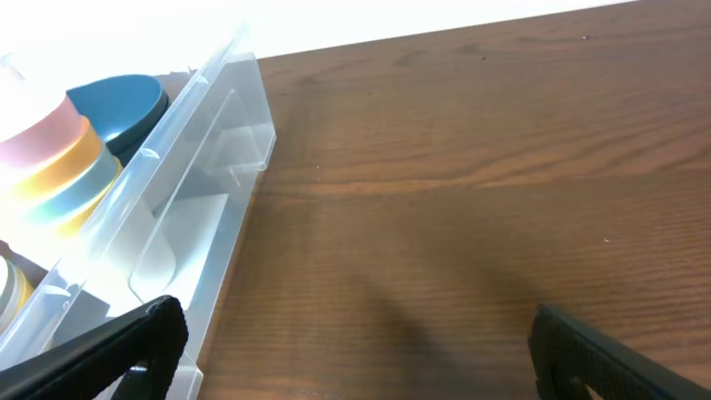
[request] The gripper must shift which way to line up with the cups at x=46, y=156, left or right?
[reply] Left
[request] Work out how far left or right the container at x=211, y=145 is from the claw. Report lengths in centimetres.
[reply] Left 10.4 cm
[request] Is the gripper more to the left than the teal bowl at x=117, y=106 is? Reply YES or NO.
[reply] NO
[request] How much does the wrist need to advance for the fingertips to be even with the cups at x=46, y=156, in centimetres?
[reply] Approx. 10.7 cm
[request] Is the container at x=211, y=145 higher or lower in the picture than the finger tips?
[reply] Higher
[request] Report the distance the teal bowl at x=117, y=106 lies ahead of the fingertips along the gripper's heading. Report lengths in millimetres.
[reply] Approx. 304 mm
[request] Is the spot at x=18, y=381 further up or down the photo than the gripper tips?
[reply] Down
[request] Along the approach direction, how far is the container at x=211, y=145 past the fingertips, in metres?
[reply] Approx. 0.182 m
